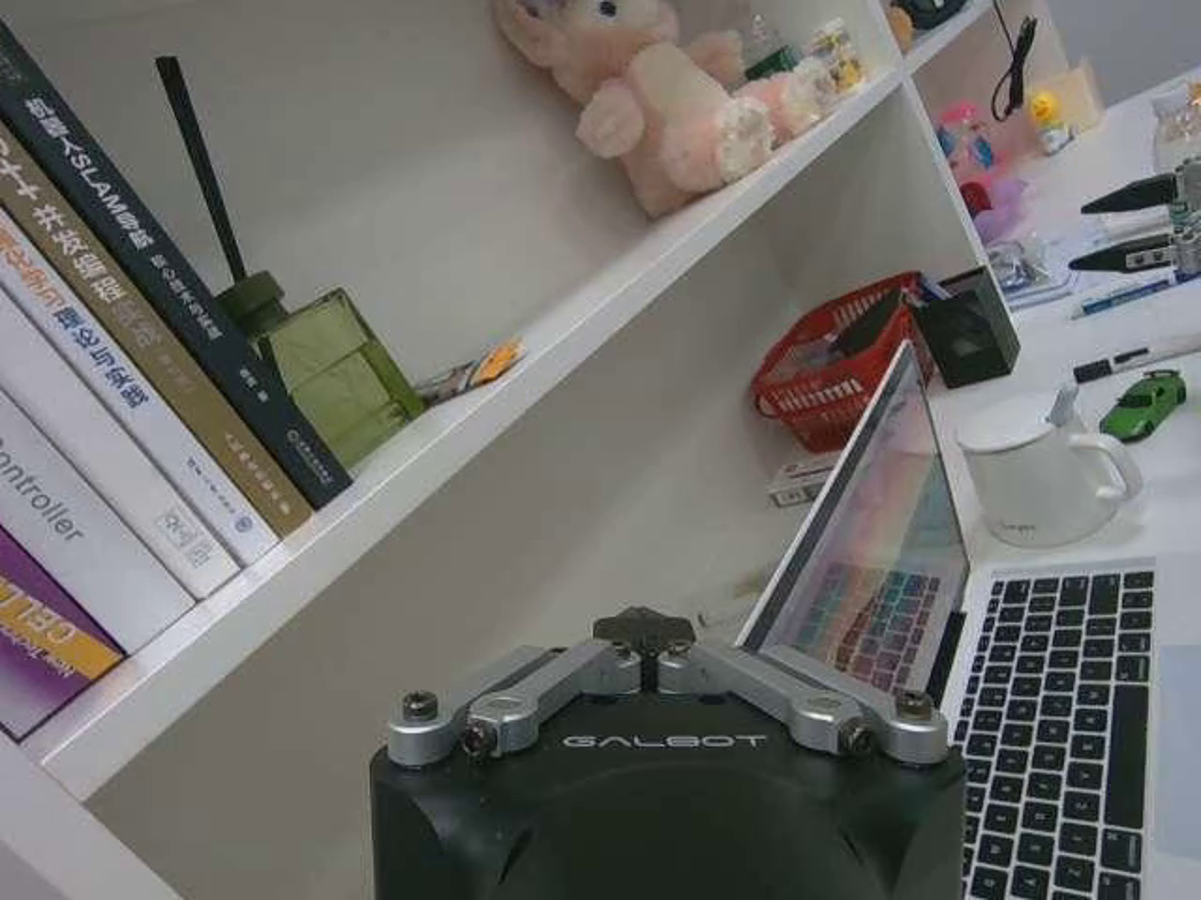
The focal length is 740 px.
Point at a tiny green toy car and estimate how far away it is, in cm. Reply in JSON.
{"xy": [1143, 404], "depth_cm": 62.4}
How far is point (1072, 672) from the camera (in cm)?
44.8
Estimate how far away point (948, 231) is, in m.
0.901
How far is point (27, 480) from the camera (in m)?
0.274
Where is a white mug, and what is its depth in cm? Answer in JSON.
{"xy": [1038, 471], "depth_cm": 53.7}
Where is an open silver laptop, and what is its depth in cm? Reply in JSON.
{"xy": [882, 546], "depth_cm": 42.9}
